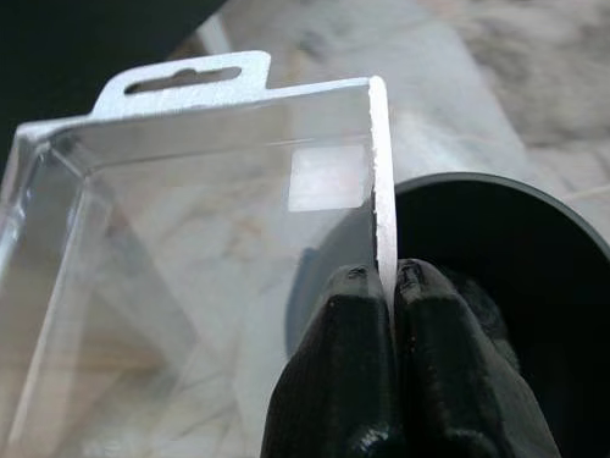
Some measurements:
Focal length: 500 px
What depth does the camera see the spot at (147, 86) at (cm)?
Its depth is about 15.1 cm.

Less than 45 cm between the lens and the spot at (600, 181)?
No

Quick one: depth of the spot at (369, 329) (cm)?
6.6 cm, roughly.

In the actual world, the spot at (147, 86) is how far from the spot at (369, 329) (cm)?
Just about 11.5 cm.

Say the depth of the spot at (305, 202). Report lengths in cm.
That's 14.5 cm.

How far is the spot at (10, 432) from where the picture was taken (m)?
Estimated at 0.139 m.

